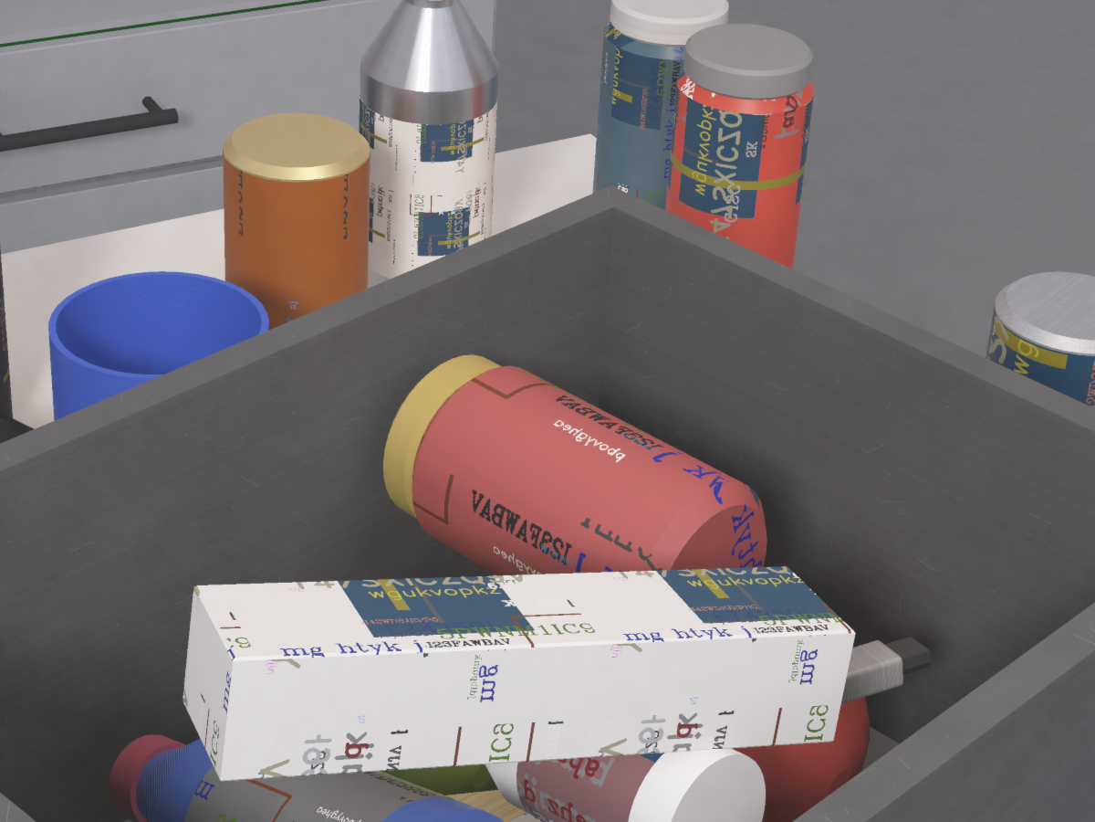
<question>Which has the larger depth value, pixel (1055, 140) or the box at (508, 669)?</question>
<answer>pixel (1055, 140)</answer>
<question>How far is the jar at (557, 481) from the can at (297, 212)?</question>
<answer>29.5 cm</answer>
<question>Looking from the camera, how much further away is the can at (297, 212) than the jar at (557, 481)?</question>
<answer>24.8 cm</answer>
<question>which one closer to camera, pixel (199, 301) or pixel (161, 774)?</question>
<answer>pixel (161, 774)</answer>
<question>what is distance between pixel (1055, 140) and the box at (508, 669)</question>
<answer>243.8 cm</answer>
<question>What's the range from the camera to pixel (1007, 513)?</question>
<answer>84.3 cm</answer>
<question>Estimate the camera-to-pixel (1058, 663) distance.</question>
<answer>69.2 cm</answer>
